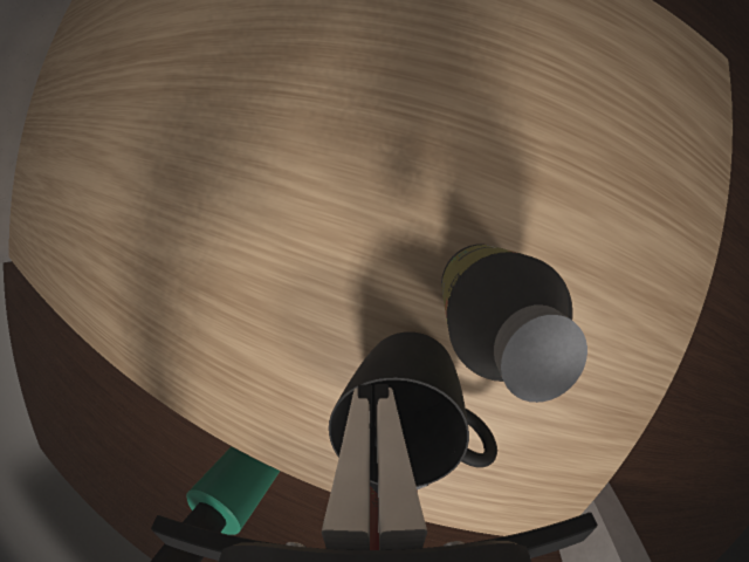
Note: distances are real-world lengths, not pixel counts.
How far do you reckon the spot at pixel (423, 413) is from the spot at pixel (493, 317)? 167 mm
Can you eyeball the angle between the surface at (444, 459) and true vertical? 0°
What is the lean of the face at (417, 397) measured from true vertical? 90°
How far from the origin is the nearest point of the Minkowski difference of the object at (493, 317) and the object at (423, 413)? 21 mm
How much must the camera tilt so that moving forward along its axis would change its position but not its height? 76°
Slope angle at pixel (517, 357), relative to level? 0°
